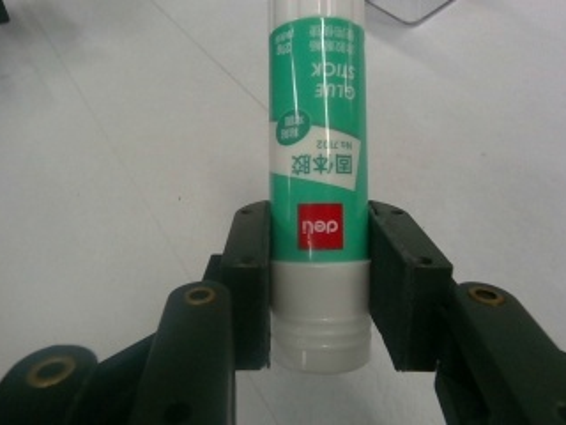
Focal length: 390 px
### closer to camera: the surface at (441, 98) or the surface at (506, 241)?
surface at (506, 241)

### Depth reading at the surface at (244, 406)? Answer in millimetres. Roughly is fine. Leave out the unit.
161

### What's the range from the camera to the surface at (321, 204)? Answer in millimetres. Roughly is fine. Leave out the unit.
79

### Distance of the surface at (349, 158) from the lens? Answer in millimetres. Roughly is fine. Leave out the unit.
80

